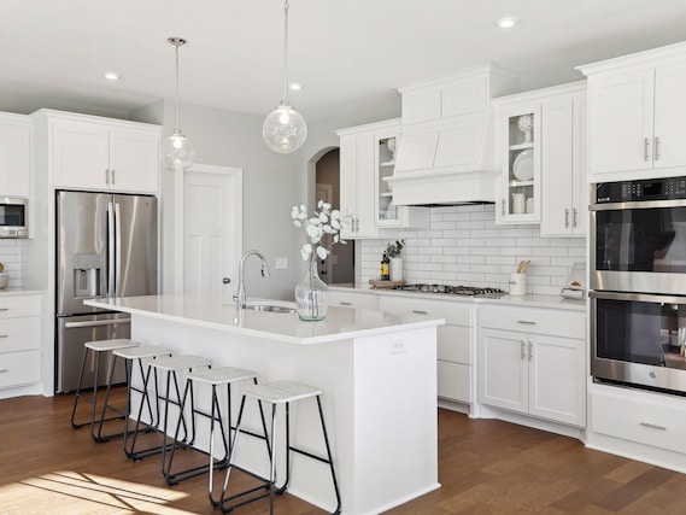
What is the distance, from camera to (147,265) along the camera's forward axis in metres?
5.79

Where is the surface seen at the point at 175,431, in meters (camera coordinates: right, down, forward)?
(-1.08, 1.12, 4.07)

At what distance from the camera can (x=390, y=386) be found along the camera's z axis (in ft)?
10.2

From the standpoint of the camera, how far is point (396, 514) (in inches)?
118

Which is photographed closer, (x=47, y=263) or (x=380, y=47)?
(x=380, y=47)

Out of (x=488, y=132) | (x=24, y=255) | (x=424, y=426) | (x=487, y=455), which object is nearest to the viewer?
(x=424, y=426)

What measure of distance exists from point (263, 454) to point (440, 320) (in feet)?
3.97

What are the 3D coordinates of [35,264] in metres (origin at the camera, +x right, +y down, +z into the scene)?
(-2.70, 0.06, 5.52)

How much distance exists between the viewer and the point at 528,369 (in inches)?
172

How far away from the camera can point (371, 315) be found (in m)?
3.49

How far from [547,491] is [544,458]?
0.53 meters

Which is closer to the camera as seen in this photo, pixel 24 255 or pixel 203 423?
pixel 203 423

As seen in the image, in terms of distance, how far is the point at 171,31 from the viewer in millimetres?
4073

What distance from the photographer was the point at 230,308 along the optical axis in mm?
3895

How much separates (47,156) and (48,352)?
5.46 ft

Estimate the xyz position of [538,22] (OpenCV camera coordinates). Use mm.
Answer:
(1203, -1448, 3901)

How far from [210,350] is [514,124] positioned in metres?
2.81

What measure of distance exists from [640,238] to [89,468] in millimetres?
3481

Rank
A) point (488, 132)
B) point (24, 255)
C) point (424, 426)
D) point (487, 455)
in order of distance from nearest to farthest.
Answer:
point (424, 426) → point (487, 455) → point (488, 132) → point (24, 255)

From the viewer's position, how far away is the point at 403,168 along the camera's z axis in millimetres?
5341

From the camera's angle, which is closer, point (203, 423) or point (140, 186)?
point (203, 423)

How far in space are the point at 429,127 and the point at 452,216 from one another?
0.87 metres

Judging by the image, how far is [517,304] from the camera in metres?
4.41
